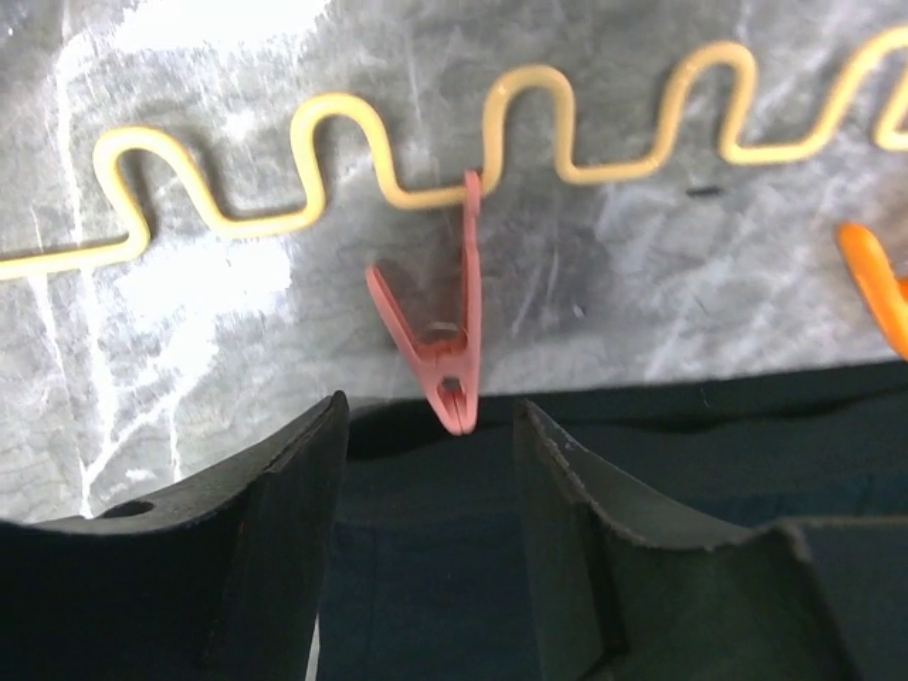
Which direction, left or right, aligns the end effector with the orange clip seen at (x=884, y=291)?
right
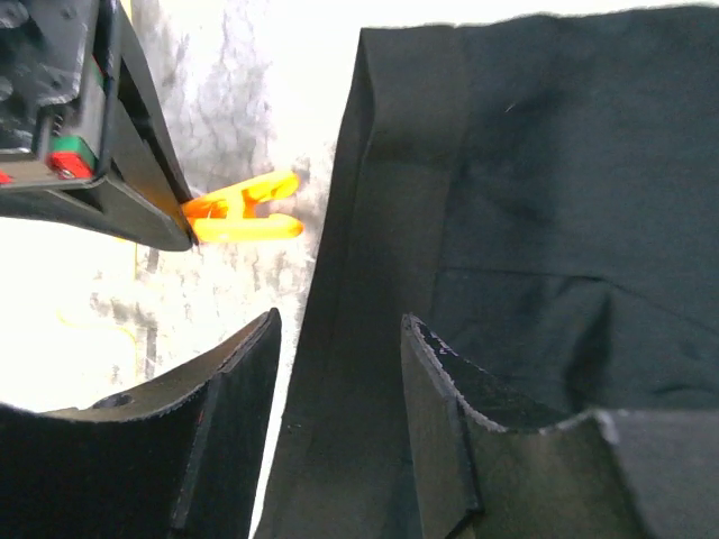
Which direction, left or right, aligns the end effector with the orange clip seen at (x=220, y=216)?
left
